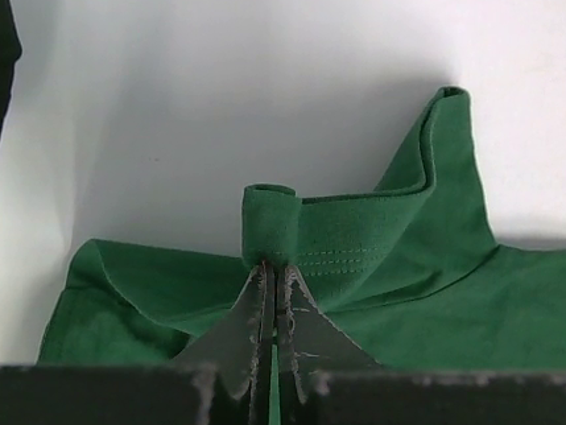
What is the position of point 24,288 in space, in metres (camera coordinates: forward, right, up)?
(0.247, -0.125, -0.036)

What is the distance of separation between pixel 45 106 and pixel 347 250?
15.7 centimetres

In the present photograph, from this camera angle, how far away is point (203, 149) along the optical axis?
247 millimetres

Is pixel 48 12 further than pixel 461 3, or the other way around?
pixel 461 3

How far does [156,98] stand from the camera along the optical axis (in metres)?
0.238

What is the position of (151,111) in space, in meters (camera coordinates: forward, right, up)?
(0.239, -0.061, 0.047)

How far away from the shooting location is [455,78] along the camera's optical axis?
25.9cm

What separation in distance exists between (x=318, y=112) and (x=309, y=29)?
3.9 cm

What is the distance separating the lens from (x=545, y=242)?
29.0 centimetres

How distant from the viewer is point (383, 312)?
0.279 m

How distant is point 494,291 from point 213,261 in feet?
0.515

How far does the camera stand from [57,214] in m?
0.243

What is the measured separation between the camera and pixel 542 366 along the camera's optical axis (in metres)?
0.306

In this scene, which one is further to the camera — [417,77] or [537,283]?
[537,283]

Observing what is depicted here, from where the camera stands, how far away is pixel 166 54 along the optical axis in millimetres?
235

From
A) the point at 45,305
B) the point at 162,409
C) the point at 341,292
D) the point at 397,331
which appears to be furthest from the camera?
the point at 397,331

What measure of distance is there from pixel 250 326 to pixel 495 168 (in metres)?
0.219

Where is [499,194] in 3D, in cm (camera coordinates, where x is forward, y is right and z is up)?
(27.9, 11.7, 1.0)

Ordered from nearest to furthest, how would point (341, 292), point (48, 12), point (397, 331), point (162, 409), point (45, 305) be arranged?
point (162, 409) < point (341, 292) < point (48, 12) < point (45, 305) < point (397, 331)

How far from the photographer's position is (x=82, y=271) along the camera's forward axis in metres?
0.247

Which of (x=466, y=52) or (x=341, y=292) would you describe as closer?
(x=341, y=292)

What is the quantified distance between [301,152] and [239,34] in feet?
0.204

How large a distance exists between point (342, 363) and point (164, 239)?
186 millimetres
